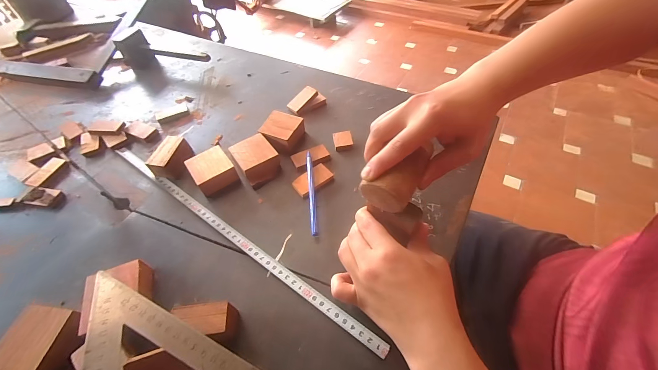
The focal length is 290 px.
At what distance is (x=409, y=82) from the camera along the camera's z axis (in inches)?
80.39

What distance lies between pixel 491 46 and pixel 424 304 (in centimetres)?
262.7

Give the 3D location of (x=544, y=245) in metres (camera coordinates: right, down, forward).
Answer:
(0.346, 0.098, 0.463)

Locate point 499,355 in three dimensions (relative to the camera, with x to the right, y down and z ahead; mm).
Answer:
(223, 224, 379)

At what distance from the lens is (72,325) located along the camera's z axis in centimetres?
28.6

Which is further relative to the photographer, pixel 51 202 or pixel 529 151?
pixel 529 151

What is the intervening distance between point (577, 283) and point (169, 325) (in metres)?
0.458

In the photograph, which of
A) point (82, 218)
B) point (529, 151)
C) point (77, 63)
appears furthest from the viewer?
point (529, 151)

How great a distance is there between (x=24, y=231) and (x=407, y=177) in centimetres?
49.8

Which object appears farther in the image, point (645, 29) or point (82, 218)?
point (82, 218)

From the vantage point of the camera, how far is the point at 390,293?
0.256 m

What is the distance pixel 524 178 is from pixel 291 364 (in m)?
1.596

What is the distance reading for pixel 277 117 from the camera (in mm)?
464

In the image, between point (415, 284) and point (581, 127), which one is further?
point (581, 127)

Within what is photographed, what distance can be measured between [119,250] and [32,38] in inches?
28.58

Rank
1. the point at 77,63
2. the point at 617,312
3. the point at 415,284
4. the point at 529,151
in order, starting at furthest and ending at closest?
the point at 529,151
the point at 77,63
the point at 617,312
the point at 415,284

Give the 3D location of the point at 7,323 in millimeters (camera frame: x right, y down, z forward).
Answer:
(-341, 147, 306)

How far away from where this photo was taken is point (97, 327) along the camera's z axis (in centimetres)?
24.9

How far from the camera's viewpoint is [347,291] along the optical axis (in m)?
0.290

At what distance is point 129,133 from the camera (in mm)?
489

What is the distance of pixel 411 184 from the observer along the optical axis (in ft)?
0.908

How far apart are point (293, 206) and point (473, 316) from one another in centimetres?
31.5

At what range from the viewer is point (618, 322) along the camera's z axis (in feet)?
0.905
